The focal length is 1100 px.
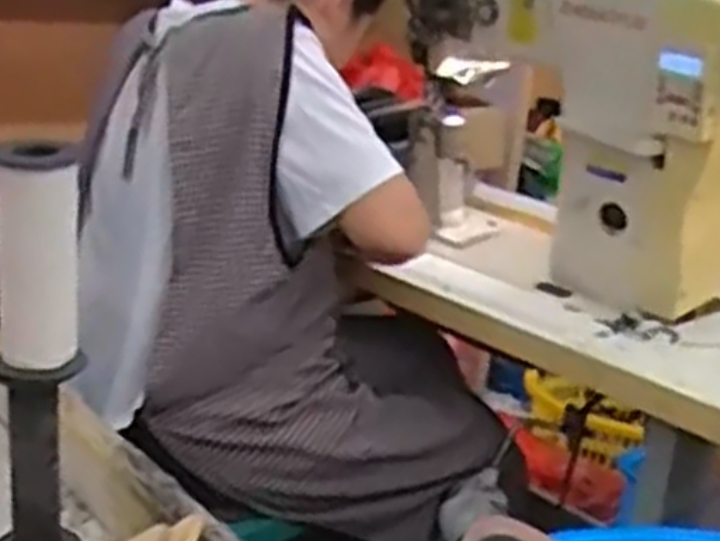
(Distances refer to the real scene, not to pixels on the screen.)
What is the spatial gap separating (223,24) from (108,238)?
0.978 ft

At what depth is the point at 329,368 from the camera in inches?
54.35

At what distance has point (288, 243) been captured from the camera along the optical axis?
1283 millimetres

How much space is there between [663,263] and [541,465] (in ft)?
2.82

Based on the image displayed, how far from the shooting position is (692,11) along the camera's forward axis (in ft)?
3.90

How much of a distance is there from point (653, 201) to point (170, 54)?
1.941 feet

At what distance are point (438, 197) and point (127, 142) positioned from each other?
1.692 ft

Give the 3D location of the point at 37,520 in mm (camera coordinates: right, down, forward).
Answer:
(-221, 171, 749)

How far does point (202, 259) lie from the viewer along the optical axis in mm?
1265

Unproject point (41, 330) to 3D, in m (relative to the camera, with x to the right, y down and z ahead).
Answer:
(-0.207, 0.039, 0.712)

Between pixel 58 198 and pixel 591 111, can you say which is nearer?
pixel 58 198

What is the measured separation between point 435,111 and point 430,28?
130 mm

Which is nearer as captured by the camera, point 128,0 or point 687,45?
point 687,45

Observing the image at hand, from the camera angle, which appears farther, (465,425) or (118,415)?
(465,425)

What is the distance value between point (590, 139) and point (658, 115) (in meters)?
0.11

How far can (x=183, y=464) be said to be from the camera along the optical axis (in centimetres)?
131.9

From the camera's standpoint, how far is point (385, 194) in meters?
1.22

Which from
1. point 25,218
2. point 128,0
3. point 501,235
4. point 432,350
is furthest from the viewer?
point 128,0

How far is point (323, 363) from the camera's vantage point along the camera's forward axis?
4.522ft

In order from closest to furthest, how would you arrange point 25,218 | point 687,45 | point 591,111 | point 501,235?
point 25,218, point 687,45, point 591,111, point 501,235

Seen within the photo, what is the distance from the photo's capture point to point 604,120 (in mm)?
1324

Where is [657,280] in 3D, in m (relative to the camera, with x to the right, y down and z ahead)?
(0.355, 0.012, 1.331)

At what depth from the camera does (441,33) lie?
4.893 feet
